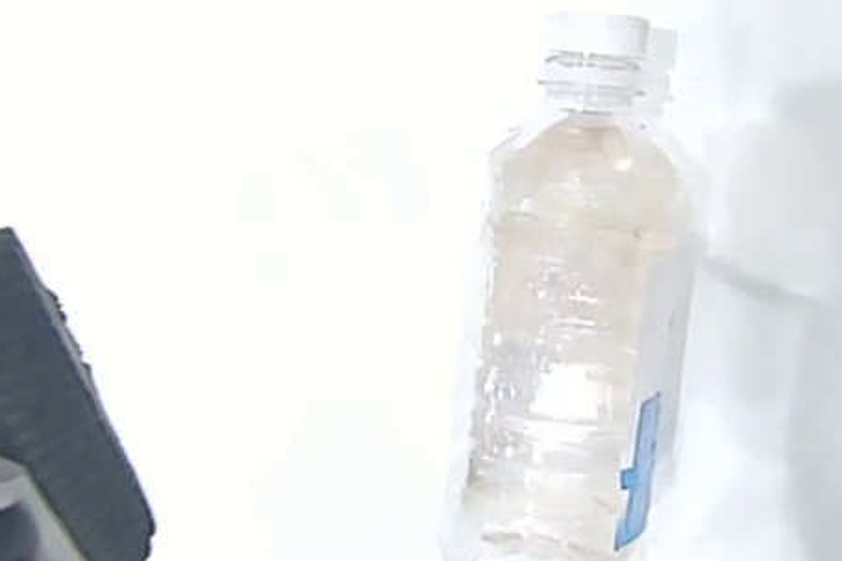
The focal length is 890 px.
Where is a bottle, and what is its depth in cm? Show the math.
Position in the image: (585, 241)
Endpoints: (481, 306), (683, 332)
Apparent size = sqrt((683 - 481)**2 + (332 - 306)**2) = 204 px
Physical size ~ 6.6 cm
Distance from the camera = focal length * physical size / apparent size = 890 * 6.6 / 204 = 28.8 cm
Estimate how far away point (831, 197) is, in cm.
28.1
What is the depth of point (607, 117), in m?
0.259
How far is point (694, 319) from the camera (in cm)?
29.9
